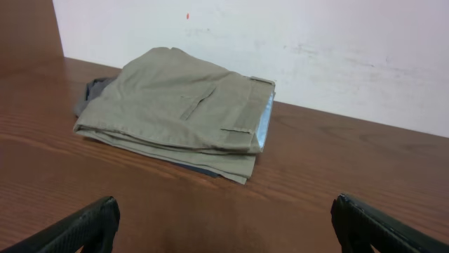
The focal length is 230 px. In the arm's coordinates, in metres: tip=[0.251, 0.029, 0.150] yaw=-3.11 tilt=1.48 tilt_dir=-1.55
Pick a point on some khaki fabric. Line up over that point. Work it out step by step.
Khaki fabric: pixel (177, 112)
Spot straight below the gripper: below the picture
Error right in the picture ≈ -0.061 m
Error up in the picture ≈ 0.259 m
Picture right, in the arm's axes = (cos(yaw), sin(yaw)) = (cos(-3.11), sin(-3.11)) = (-1.000, -0.032)
Picture up, in the arm's axes = (-sin(yaw), cos(yaw)) = (0.032, -1.000)
Move = error right * picture right + error up * picture up = -0.061 * (-1.000, -0.032) + 0.259 * (0.032, -1.000) = (0.069, -0.257) m
Target = tip + move = (0.251, 0.029) + (0.069, -0.257) = (0.320, -0.228) m
Length of the move = sqrt(0.069^2 + (-0.257)^2) = 0.266 m
Already lined up (within 0.02 m)? 0.266 >= 0.02, so no
